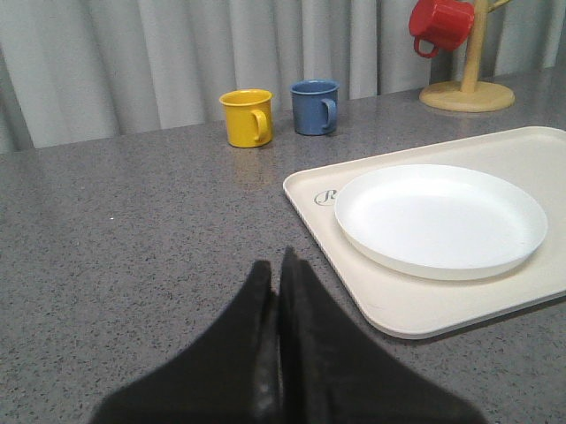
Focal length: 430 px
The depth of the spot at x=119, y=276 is 38 centimetres.
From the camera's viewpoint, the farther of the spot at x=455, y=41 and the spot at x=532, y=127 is the spot at x=455, y=41.
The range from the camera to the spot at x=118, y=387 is 28 centimetres.
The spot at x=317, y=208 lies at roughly 46 centimetres from the camera.
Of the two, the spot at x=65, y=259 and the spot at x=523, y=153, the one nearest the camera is the spot at x=65, y=259.
